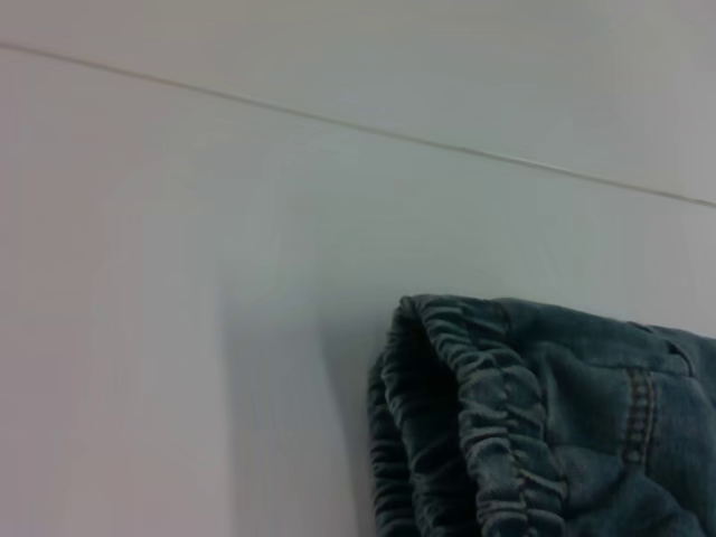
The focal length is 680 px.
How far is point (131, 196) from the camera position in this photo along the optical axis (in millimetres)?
264

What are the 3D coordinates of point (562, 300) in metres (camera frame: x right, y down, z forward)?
(0.100, 0.013, 0.325)

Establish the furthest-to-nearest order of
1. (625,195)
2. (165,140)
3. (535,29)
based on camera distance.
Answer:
(535,29) → (625,195) → (165,140)

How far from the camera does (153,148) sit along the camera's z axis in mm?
283

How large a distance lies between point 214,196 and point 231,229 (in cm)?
1.8

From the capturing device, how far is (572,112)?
44.7 centimetres

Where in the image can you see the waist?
[469, 413]

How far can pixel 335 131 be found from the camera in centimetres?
33.7

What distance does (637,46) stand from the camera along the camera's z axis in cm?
56.1

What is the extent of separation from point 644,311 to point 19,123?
296mm

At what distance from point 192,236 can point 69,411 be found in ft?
0.271

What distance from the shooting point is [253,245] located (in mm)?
272

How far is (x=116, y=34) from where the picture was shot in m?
0.318

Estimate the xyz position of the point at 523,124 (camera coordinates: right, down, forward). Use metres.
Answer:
(0.104, -0.089, 0.412)

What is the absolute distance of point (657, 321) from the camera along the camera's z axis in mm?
343

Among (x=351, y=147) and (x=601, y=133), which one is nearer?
(x=351, y=147)

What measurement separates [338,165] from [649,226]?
0.638 ft

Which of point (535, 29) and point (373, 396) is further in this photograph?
point (535, 29)
